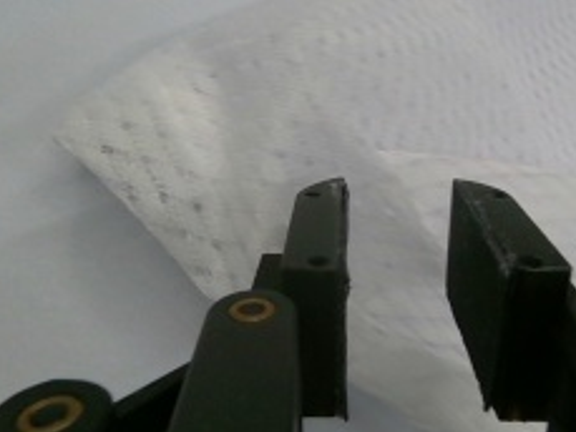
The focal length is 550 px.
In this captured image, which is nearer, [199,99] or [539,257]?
[539,257]

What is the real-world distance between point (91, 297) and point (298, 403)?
0.251 ft

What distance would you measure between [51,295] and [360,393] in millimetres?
73

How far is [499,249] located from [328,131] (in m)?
0.071

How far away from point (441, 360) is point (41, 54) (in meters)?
0.122

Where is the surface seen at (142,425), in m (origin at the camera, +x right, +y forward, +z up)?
(-0.018, 0.069, -0.026)

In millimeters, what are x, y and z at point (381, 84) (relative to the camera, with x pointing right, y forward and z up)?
(29, 164, 40)

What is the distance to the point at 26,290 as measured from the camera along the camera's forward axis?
0.122 m

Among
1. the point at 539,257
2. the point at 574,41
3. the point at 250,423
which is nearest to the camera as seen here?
the point at 250,423

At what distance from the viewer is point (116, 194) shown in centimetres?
13.1

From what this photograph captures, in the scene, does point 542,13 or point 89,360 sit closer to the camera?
point 89,360

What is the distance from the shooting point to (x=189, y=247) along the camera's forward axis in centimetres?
13.1

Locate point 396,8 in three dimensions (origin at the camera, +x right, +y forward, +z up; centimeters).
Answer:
(3.6, 17.7, 6.8)

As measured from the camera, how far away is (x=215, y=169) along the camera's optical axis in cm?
13.5

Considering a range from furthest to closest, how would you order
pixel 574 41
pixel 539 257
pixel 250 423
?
pixel 574 41, pixel 539 257, pixel 250 423

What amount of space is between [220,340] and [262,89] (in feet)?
0.313

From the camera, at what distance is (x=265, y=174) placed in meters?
0.133

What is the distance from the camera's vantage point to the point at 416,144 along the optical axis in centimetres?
16.0

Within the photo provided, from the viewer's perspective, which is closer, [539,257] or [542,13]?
[539,257]

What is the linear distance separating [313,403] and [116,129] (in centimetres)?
8.7

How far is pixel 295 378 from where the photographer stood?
6.3 centimetres

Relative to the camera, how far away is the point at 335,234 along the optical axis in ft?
0.285

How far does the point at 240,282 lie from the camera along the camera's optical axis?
0.115m
